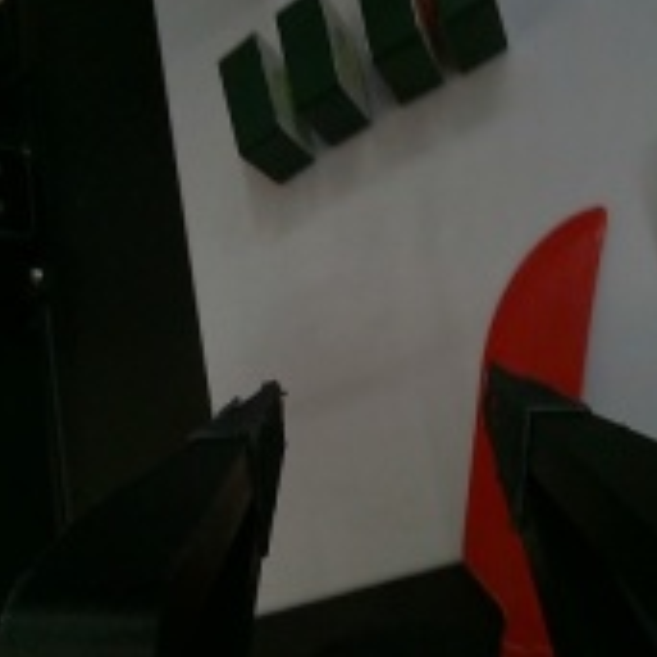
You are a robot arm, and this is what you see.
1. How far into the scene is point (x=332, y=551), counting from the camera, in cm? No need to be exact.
I'd say 25cm.
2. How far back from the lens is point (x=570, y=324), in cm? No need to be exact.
It's roughly 22cm from the lens.
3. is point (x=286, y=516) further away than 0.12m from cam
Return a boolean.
true
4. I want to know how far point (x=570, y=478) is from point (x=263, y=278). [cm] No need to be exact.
I get 20cm.
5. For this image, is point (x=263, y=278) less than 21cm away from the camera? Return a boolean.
false
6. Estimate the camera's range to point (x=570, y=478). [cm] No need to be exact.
Around 10cm.
